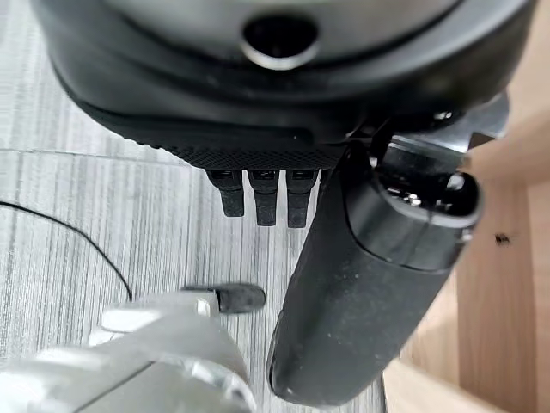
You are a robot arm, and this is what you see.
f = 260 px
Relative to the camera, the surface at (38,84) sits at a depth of 50.3 centimeters.
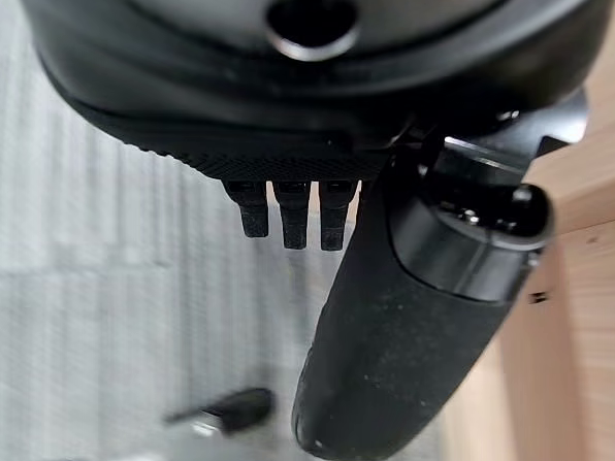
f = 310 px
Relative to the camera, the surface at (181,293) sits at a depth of 53.7 centimeters.
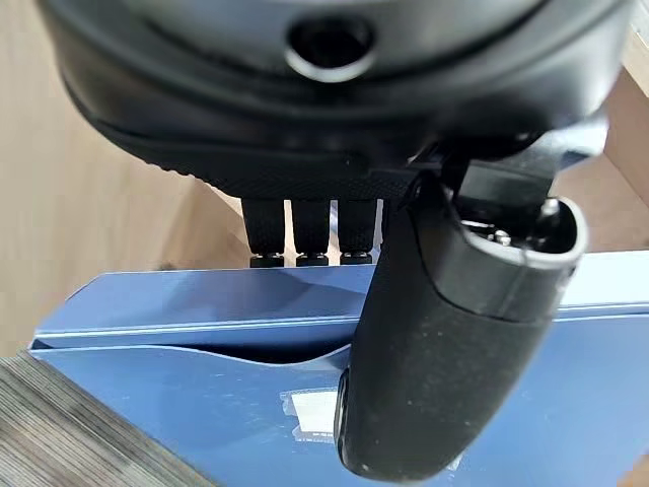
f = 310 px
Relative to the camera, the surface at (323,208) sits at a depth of 12.7 centimeters.
